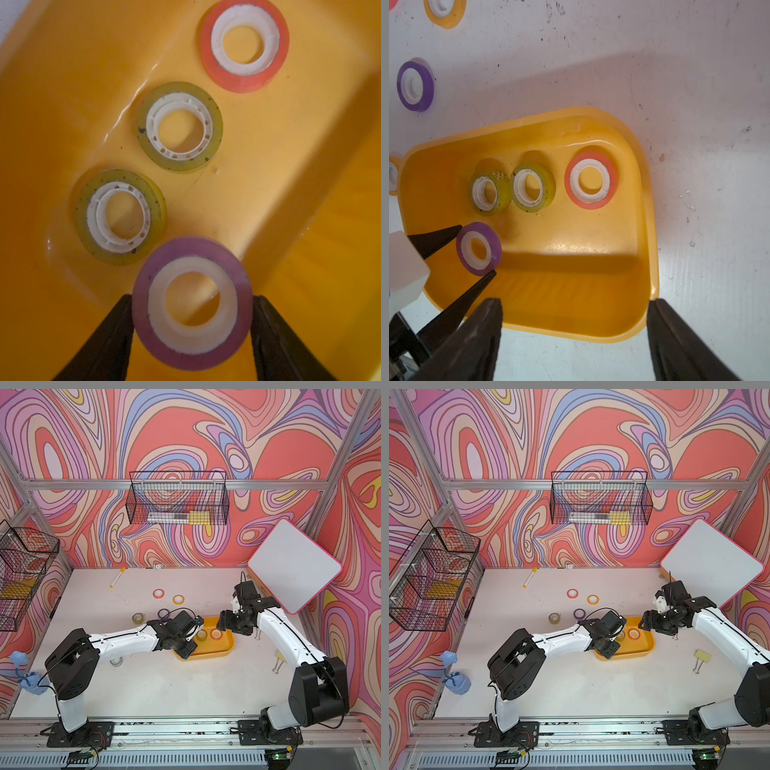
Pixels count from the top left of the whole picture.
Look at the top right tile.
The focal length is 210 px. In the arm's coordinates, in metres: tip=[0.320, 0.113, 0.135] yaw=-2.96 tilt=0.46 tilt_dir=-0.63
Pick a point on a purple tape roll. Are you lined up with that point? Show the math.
Purple tape roll: at (478, 252)
Spot straight below the gripper: (622, 228)
Offset right in the picture ≈ -0.158 m
Offset up in the picture ≈ -0.036 m
Picture right, in the arm's axes = (cos(yaw), sin(yaw)) = (cos(-2.96), sin(-2.96)) = (-0.984, -0.181)
Picture up, in the arm's axes = (-sin(yaw), cos(yaw)) = (0.181, -0.984)
Move = offset right × picture right + offset up × picture up = -0.158 × (-0.984, -0.181) + (-0.036) × (0.181, -0.984) = (0.149, 0.064) m
New position = tip + move = (0.320, 0.113) + (0.149, 0.064) = (0.469, 0.177) m
Length of the move = √(0.149² + 0.064²) = 0.162 m
Lined up (within 0.02 m)? 0.162 ≥ 0.02, so no
